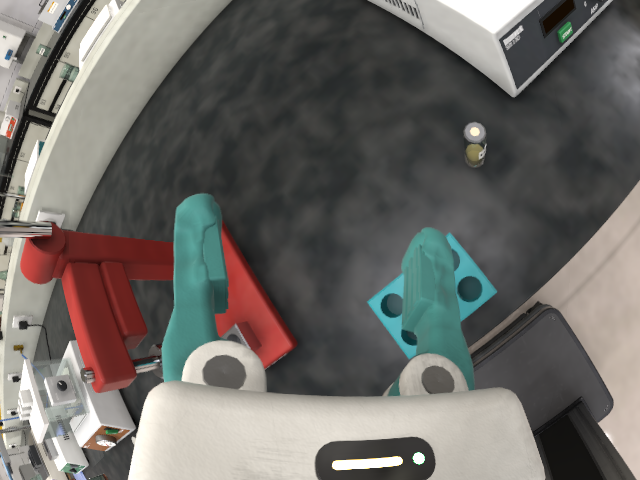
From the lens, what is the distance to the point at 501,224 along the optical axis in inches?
11.82

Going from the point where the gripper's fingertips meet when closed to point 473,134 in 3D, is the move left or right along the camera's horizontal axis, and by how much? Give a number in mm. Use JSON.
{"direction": "right", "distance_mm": 137}

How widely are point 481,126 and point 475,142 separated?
0.054ft

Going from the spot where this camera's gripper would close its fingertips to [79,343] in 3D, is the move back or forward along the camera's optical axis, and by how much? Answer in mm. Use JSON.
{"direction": "forward", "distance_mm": 102}

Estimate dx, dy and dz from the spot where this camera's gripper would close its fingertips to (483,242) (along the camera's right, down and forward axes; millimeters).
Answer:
(174, 5, 185)

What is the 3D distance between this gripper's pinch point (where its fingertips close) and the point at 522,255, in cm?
26.9

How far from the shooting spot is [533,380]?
0.723 m

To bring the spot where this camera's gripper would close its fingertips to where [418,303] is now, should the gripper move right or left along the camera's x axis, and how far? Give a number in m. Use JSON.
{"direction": "right", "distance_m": 0.031}

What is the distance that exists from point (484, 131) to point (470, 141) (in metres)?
0.016

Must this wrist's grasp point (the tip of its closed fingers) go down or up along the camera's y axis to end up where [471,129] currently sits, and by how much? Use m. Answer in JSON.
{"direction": "up", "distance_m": 0.096}

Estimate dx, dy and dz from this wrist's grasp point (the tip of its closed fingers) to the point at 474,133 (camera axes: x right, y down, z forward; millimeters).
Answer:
(138, -92, 127)

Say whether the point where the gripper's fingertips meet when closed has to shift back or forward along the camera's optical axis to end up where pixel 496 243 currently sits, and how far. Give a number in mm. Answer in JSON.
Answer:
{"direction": "forward", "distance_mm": 178}

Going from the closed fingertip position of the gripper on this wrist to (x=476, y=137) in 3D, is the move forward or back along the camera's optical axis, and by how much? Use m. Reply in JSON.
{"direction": "forward", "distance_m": 0.126}

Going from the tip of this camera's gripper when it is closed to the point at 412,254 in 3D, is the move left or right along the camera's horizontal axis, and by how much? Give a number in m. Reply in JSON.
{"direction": "right", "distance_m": 0.037}

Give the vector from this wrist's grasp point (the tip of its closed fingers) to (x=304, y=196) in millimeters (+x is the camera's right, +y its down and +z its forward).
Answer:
(-19, -53, 286)

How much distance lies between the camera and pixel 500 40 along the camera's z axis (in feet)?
0.755

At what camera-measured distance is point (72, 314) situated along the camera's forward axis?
234 mm

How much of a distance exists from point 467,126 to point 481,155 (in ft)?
0.137

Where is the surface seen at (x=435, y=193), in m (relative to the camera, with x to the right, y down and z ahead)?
(0.128, -0.051, 0.335)

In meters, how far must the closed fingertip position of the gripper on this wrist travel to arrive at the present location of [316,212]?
0.278
